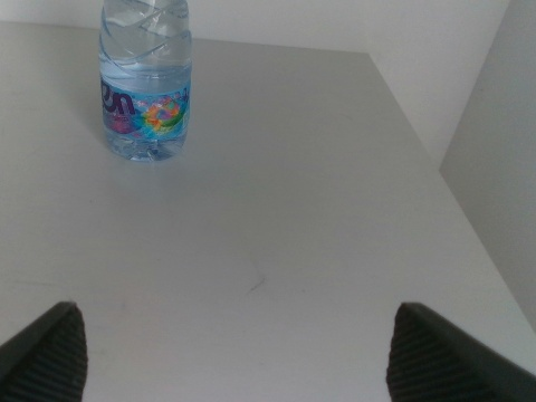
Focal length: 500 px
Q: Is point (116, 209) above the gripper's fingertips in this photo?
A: yes
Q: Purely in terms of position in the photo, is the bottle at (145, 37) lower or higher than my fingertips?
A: higher
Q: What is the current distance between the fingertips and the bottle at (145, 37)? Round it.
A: 10 inches
